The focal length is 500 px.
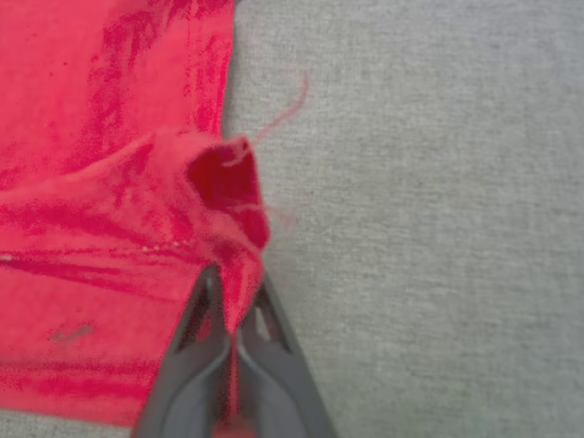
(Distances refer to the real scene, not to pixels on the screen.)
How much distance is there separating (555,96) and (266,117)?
102mm

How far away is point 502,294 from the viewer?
0.155 metres

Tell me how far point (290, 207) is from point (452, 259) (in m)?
0.053

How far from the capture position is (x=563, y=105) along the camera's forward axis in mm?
186

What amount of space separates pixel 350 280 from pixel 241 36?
10.8 centimetres

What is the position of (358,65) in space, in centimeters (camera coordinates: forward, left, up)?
(19.2, -2.4, 5.7)

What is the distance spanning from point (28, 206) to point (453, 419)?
0.148 metres

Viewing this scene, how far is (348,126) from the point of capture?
0.587ft

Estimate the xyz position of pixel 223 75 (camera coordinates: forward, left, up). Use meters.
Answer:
(0.184, 0.026, 0.053)

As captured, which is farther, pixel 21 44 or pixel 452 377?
pixel 21 44

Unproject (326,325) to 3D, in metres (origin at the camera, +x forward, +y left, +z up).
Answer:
(0.150, -0.010, -0.032)

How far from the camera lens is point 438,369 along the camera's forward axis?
0.146 meters

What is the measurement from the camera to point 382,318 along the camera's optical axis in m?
0.151

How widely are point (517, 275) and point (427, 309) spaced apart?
3.0 cm

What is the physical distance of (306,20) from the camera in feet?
0.664

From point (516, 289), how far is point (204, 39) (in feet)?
0.462

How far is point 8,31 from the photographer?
7.92 inches

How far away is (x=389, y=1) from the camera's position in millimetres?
209

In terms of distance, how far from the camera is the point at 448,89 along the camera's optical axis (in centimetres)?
18.8

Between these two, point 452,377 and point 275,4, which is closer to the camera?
point 452,377
